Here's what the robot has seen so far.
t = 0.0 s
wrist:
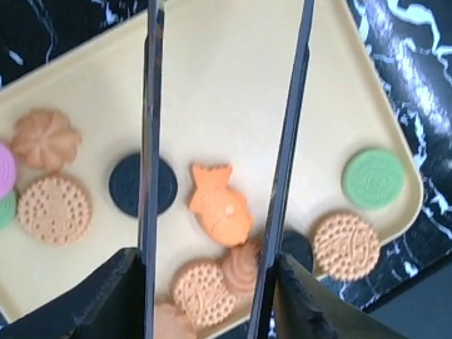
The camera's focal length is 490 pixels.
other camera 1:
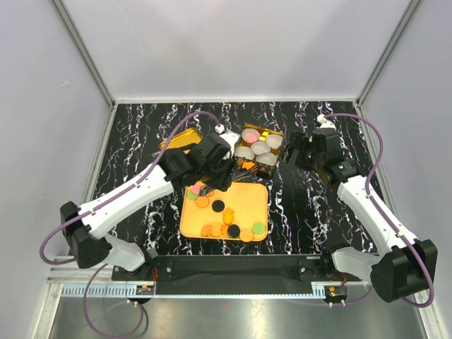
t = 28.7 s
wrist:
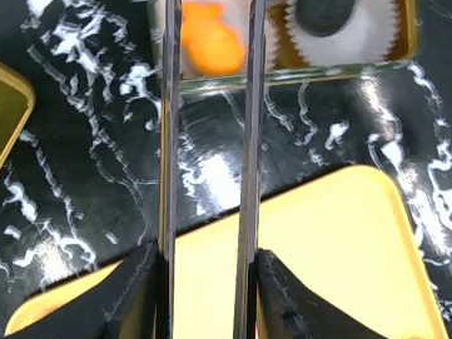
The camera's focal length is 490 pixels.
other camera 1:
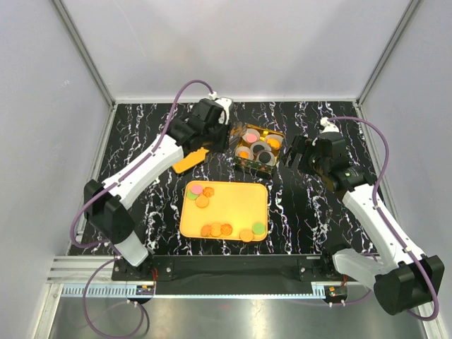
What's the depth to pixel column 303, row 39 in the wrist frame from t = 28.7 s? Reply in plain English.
The distance from the camera to pixel column 303, row 39 in the wrist frame from t = 28.7 s comes out to 33.8 cm.
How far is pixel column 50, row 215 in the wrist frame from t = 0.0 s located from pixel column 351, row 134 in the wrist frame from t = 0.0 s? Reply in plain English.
Straight-line distance, pixel column 50, row 215 in the wrist frame from t = 0.0 s to pixel column 351, row 134 in the wrist frame from t = 0.0 s: 21.9 cm.
